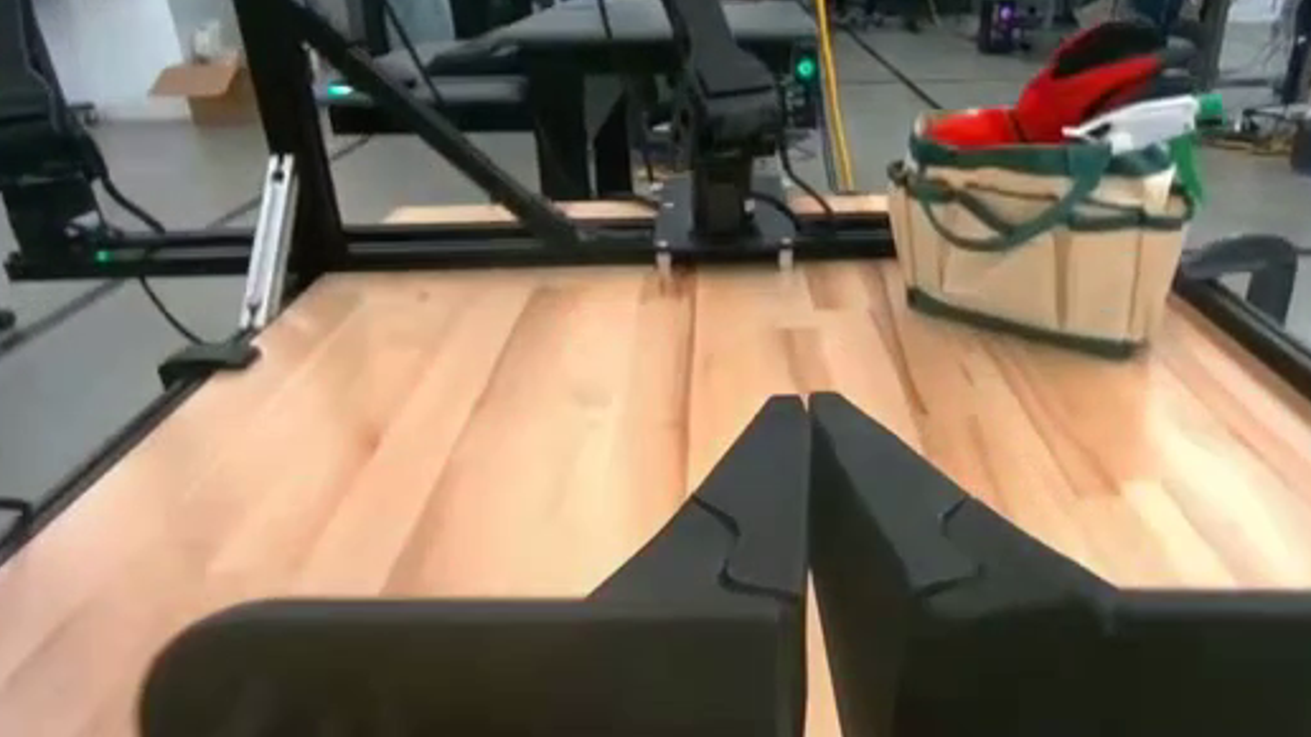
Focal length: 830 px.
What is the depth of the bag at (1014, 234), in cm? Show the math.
Actual size ≈ 19.6 cm
Edges: (891, 216), (1180, 259)
Size in the image = √((1180 − 891)² + (259 − 216)²) = 292 px
Depth = focal length × actual size ÷ size in the image = 830 × 19.6 ÷ 292 = 55.7 cm
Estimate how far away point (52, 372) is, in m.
2.28
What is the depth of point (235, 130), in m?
5.01
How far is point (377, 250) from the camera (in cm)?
74.4
